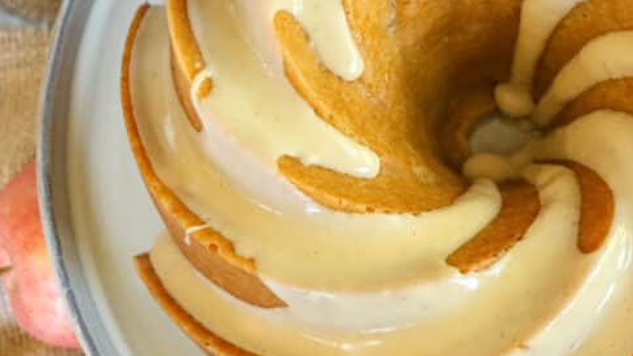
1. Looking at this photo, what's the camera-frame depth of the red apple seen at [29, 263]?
approximately 722 mm
